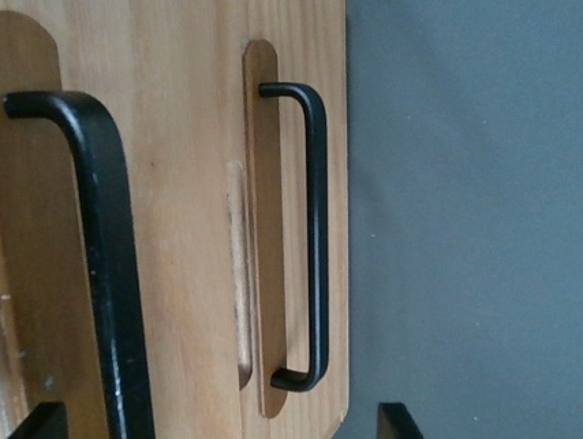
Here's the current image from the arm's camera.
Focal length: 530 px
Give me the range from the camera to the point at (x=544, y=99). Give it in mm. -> 334 millimetres
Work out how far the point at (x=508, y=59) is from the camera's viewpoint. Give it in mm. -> 339 millimetres
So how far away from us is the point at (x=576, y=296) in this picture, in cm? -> 35.0 centimetres
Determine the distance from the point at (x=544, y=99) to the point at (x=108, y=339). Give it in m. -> 0.301 metres
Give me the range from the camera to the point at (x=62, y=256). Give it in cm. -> 15.5 centimetres
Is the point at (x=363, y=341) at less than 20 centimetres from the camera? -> nope
